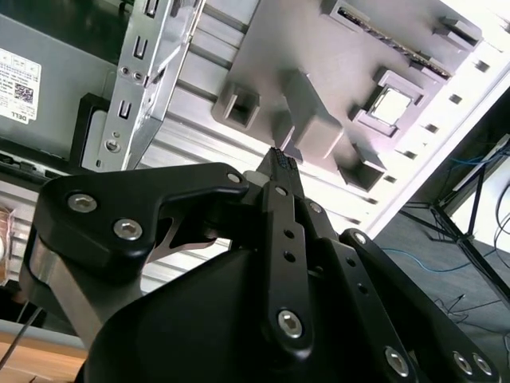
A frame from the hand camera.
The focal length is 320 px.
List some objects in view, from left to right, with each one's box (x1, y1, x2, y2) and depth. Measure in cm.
- black metal stand: [399, 165, 510, 310]; 126.0 cm
- blue cable: [451, 148, 508, 166]; 137.2 cm

